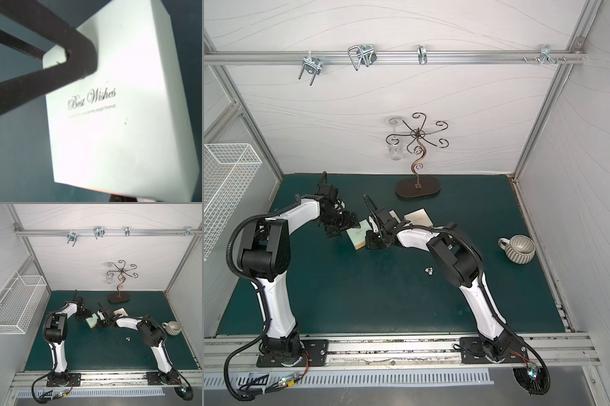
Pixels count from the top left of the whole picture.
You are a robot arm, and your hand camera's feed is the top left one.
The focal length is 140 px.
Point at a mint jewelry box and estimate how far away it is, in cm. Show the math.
Position in the image: (122, 116)
Edges: (109, 2), (128, 196)
Span in the image = √((128 − 109)² + (196 − 2)²) = 195 px
Actual span ≈ 9.6 cm
Distance from the camera = focal length × actual span ÷ span in the image = 140 × 9.6 ÷ 195 = 6.9 cm
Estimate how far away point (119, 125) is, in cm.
7.3
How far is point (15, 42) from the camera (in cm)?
11.7
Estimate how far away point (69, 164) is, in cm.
9.6
